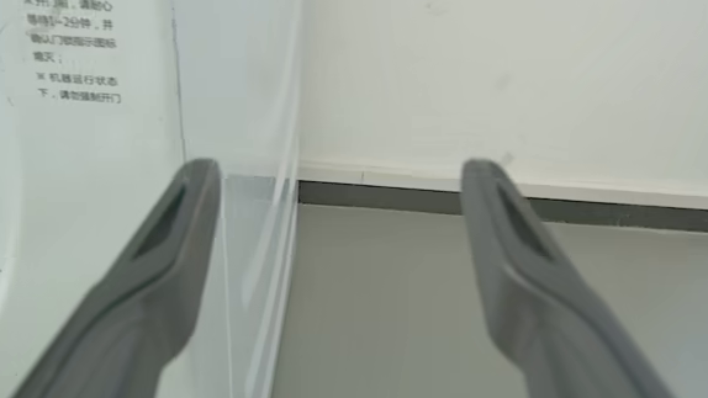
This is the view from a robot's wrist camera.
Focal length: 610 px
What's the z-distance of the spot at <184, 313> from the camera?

around 4 inches

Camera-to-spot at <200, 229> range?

around 4 inches

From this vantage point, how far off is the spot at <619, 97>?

around 33 inches

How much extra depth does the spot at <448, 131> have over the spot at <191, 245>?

around 31 inches

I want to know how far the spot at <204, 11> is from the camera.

around 9 inches

